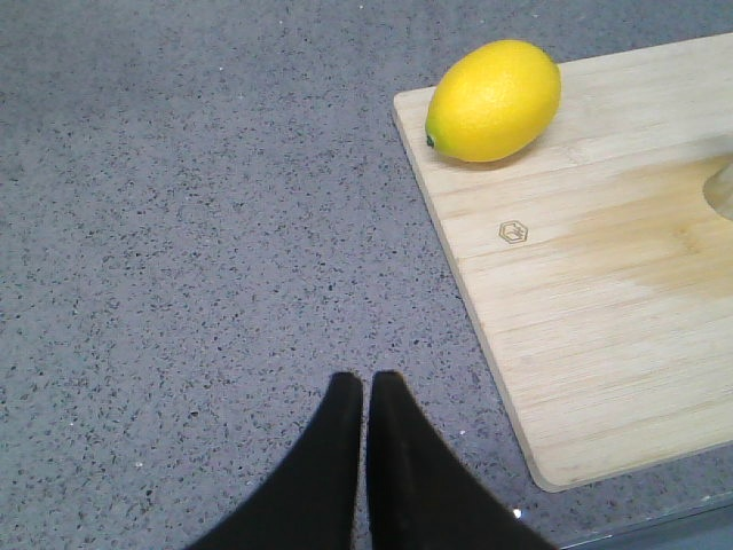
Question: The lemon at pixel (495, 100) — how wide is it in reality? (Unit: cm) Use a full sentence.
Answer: The real-world width of the lemon at pixel (495, 100) is close to 8.1 centimetres.

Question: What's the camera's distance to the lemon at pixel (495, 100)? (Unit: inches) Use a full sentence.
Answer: From the viewpoint of this photo, the lemon at pixel (495, 100) is 12.5 inches away.

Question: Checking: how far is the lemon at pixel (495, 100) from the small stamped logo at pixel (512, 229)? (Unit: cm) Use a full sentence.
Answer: The real-world distance between the lemon at pixel (495, 100) and the small stamped logo at pixel (512, 229) is approximately 7.5 centimetres.

